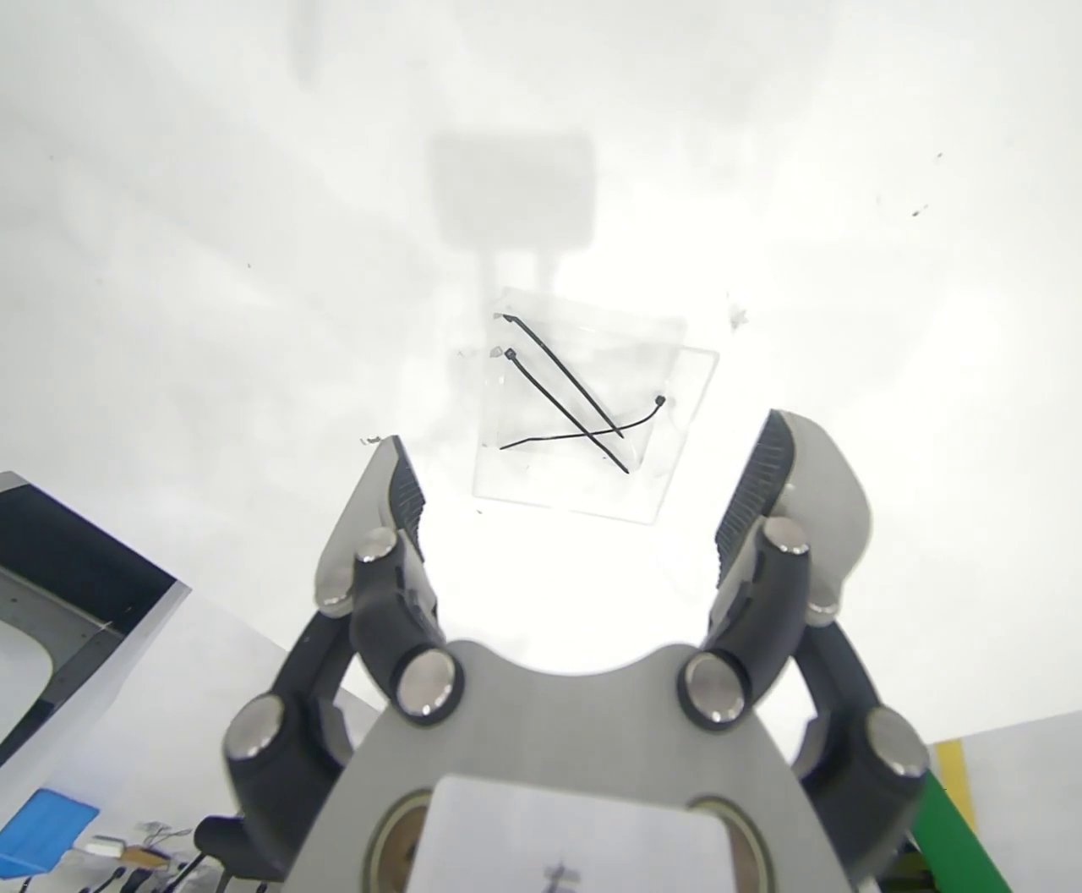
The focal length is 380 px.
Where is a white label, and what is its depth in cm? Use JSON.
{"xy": [490, 835], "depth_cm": 4.4}
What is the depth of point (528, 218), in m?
0.16
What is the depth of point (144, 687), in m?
1.55
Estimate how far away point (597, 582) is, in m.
0.26
